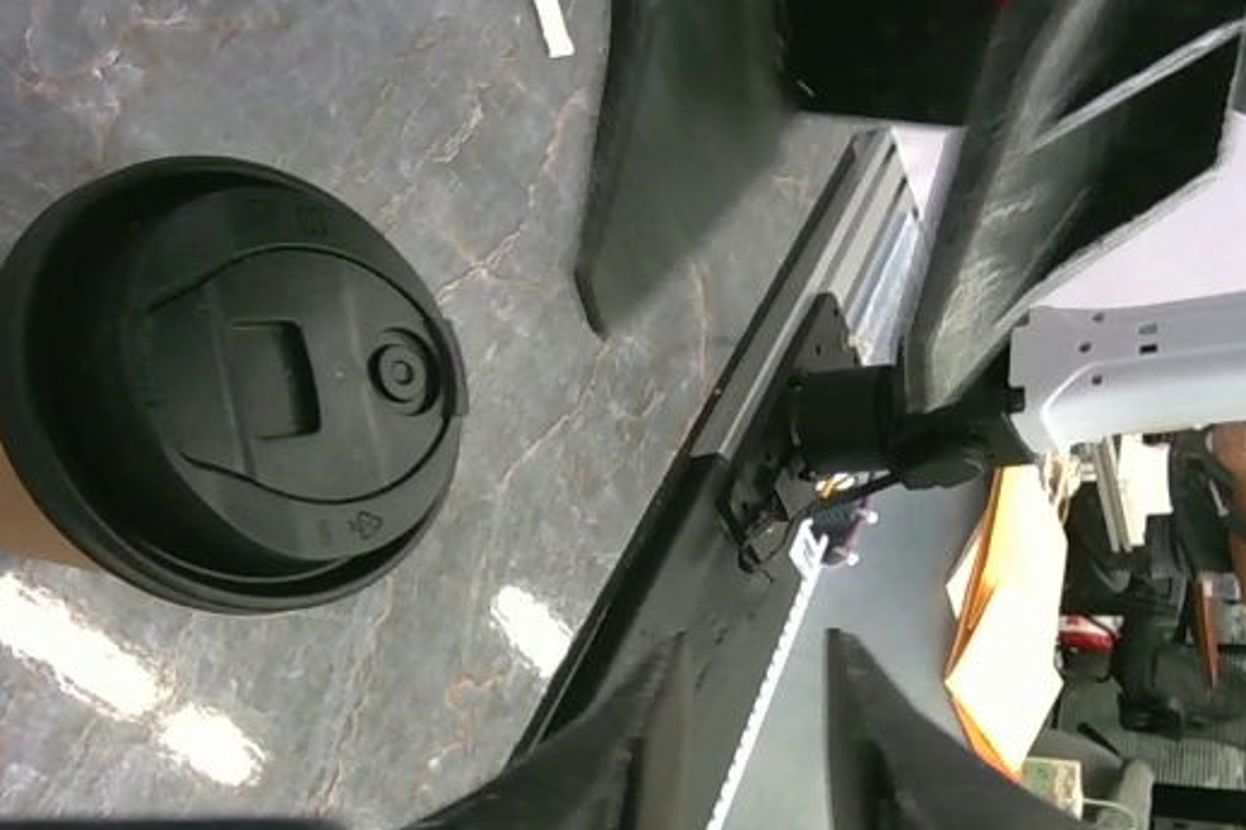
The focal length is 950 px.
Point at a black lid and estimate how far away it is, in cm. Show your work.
Position in the image: (229, 390)
Opposite edges: (224, 159), (224, 609)
Size in the image = 609 - 159 = 450 px
Actual size ≈ 8.4 cm
Distance = focal length · actual size / size in the image = 950 · 8.4 / 450 = 17.7 cm
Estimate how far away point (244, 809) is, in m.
0.277
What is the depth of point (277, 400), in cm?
17.3
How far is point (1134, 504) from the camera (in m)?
1.484
